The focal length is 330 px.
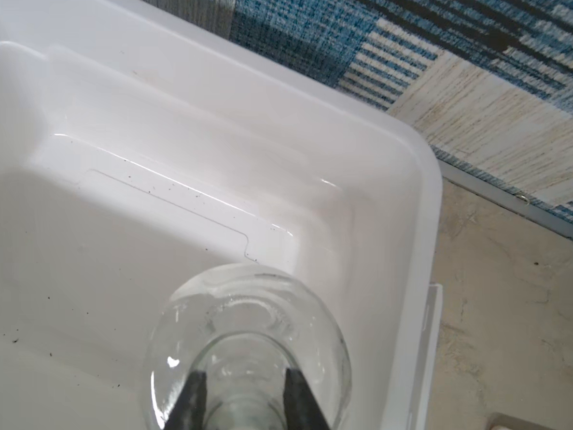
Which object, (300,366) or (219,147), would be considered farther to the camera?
(219,147)

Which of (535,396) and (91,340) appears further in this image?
(535,396)

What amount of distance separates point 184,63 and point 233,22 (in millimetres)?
215

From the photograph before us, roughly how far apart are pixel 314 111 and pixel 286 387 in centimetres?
14.5

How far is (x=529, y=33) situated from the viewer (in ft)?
0.99

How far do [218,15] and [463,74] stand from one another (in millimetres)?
266

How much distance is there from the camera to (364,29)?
1.101 ft

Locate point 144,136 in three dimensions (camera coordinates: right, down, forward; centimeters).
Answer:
(-12.2, -6.2, 26.3)

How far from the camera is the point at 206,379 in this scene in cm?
9.1

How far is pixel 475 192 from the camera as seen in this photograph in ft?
1.47

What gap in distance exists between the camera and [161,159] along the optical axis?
290 mm

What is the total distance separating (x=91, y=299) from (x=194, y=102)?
19.0cm

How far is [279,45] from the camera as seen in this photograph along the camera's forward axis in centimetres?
37.6

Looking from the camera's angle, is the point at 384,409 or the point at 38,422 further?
the point at 38,422

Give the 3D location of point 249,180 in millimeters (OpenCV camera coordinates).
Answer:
(-34, -27, 278)

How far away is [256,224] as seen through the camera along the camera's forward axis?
0.33 m

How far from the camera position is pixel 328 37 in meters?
0.35

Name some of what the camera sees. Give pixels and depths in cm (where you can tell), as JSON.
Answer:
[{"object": "white bin", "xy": [409, 203], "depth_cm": 19.7}, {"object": "small glass flask", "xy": [248, 324]}]
